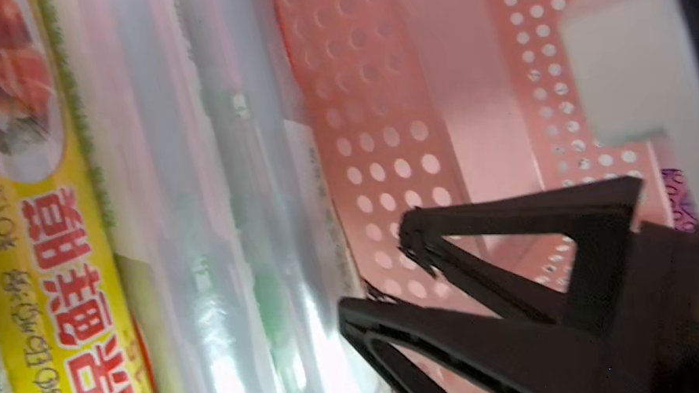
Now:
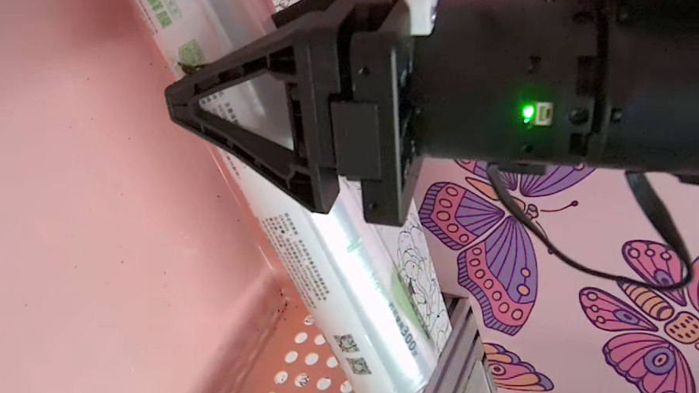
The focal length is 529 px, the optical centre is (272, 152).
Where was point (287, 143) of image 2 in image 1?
moved
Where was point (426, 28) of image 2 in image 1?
moved
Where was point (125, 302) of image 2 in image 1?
[477, 155]
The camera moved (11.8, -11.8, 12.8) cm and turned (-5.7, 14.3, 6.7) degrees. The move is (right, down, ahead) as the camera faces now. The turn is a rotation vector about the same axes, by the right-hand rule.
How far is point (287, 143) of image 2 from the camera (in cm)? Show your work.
Match in image 1: it moved, so can't triangulate
Depth ≈ 19.0 cm
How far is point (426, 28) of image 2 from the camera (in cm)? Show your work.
Match in image 1: it moved, so can't triangulate
Depth ≈ 15.9 cm
